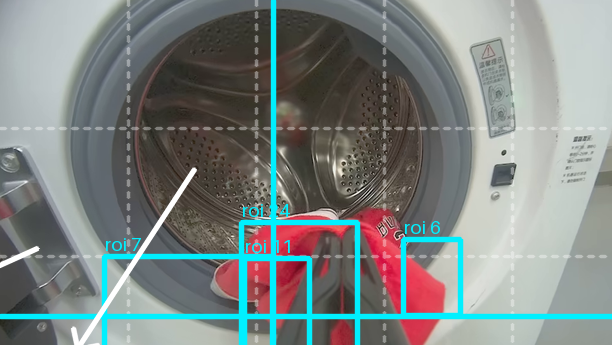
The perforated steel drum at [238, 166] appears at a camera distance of 64.2 cm.
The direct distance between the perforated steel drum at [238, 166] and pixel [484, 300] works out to 49.3 cm.
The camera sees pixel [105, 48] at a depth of 22.5 cm.
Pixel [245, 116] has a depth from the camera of 60.9 cm.
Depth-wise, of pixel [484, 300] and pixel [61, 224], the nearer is pixel [61, 224].
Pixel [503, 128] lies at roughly 26.3 cm from the camera.
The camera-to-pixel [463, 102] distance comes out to 25.1 cm.
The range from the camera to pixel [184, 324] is 31.4 cm.
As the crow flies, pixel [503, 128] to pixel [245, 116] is 45.4 cm.
